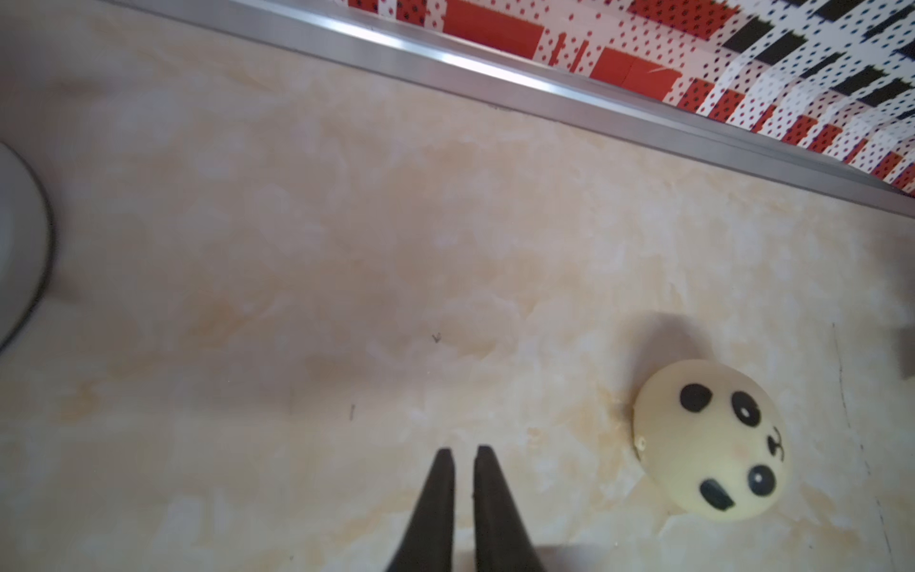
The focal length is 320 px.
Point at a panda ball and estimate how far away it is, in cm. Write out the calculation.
Position in the image: (713, 449)
Opposite edges: (662, 488), (763, 391)
Size in pixels = √((763 - 662)² + (488 - 391)²) = 140 px
Real size ≈ 6.2 cm
Depth = focal length · real size / size in pixels = 320 · 6.2 / 140 = 14.2 cm
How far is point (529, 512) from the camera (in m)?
0.151
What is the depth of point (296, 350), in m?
0.141
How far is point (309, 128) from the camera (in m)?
0.163
